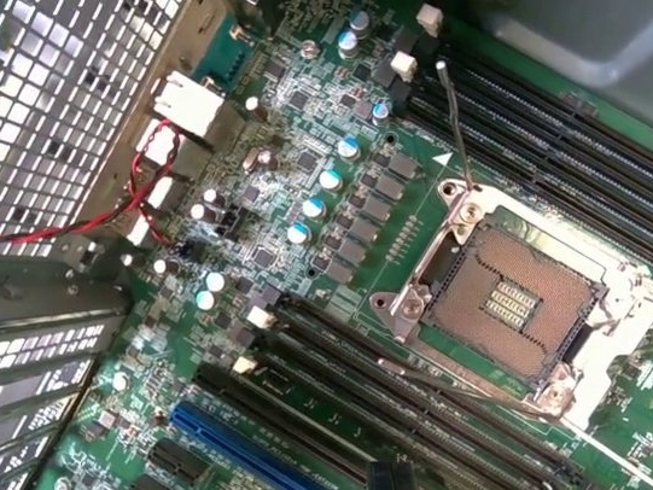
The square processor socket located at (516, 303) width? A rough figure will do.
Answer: roughly 6 centimetres
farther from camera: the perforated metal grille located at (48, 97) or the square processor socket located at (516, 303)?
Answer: The square processor socket is the more distant one.
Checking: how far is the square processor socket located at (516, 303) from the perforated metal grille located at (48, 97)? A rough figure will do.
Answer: roughly 18 centimetres
